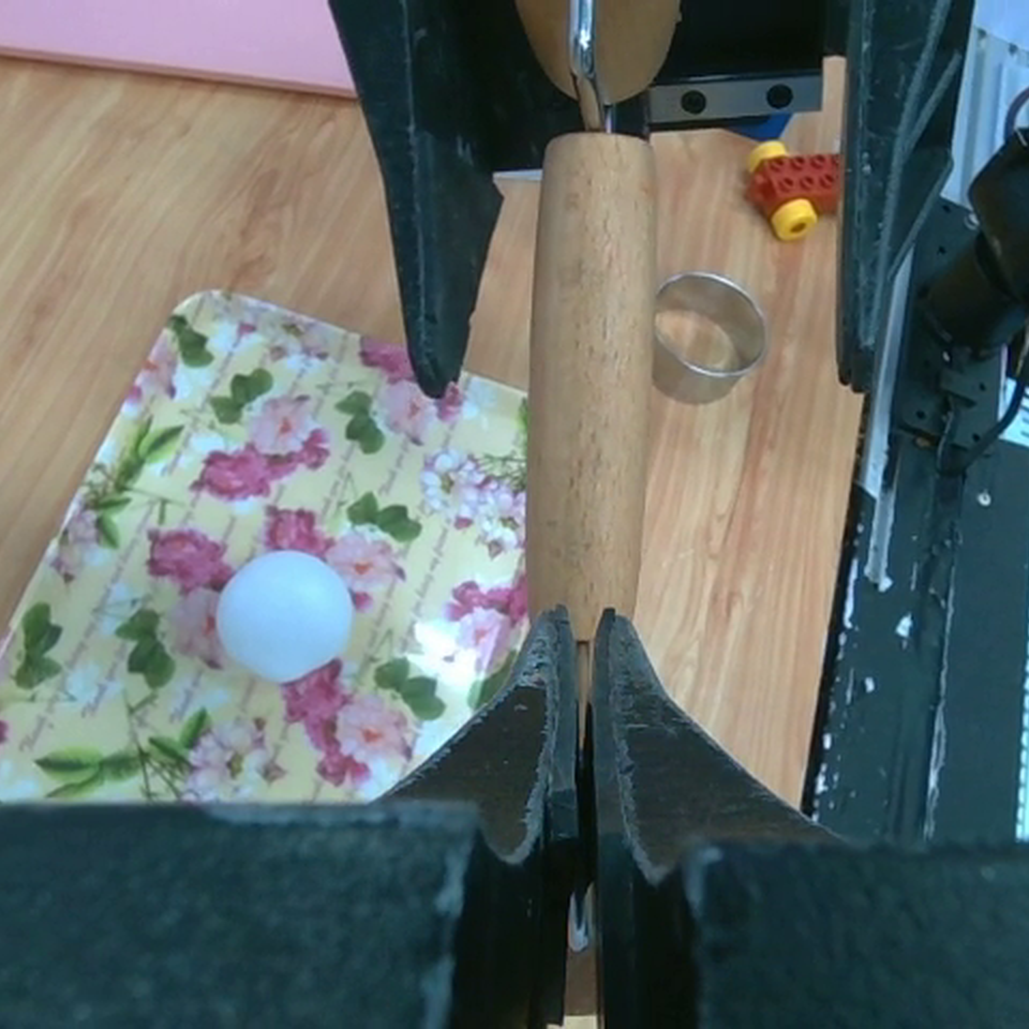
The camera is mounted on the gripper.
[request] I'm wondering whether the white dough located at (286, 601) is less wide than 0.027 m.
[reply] No
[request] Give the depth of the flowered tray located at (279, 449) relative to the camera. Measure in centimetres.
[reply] 46.4 cm
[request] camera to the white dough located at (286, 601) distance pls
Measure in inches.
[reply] 15.9 in
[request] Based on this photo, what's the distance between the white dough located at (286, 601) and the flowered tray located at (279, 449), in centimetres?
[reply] 9.6 cm
